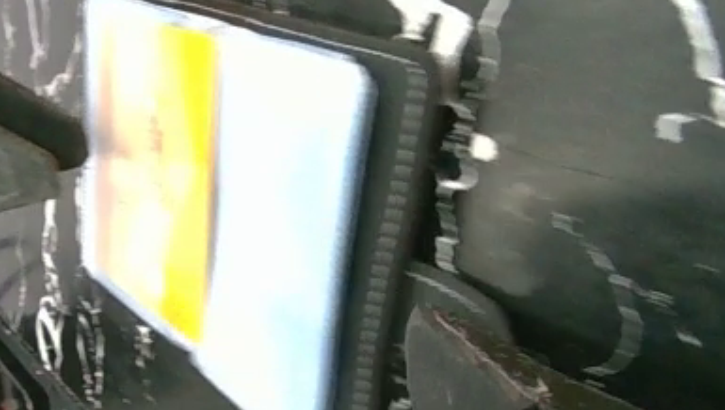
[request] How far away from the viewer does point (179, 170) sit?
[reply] ~221 mm.
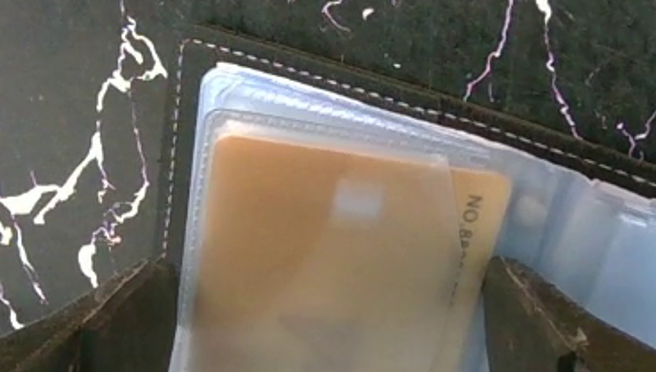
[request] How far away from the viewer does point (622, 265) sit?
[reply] ~133 mm.
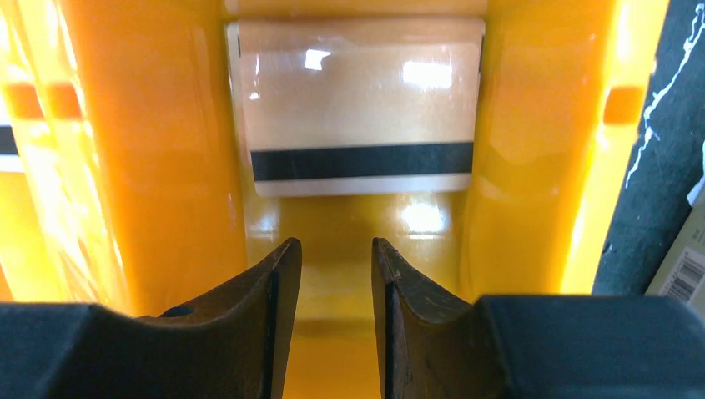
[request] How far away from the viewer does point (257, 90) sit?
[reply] ~136 mm.
